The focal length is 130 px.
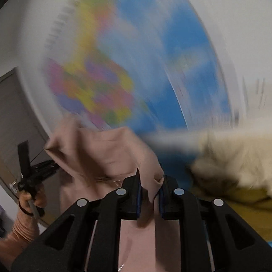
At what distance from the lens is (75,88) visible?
573 millimetres

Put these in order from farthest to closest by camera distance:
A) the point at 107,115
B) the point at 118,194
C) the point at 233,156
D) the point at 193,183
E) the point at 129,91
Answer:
the point at 107,115
the point at 129,91
the point at 193,183
the point at 233,156
the point at 118,194

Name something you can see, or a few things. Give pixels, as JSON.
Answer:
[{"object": "jacket", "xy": [106, 150]}]

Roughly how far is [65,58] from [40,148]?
1.196 meters

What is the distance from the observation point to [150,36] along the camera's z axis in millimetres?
259

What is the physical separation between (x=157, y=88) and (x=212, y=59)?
170 mm

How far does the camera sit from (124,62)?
0.349 meters

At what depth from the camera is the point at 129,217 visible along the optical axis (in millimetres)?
63

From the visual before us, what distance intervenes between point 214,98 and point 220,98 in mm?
14

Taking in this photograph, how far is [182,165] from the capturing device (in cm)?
46.6

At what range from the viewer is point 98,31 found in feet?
1.065

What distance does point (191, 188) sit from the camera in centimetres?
28.9

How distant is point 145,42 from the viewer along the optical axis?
27.7cm

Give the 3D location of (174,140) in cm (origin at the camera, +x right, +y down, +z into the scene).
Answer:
(13.0, 1.7, 42.0)

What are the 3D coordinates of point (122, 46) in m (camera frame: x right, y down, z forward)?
(-0.046, -0.268, 0.318)

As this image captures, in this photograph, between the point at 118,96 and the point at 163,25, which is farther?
the point at 118,96

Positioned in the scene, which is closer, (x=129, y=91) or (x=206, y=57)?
(x=206, y=57)

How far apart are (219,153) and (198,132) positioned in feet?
0.402
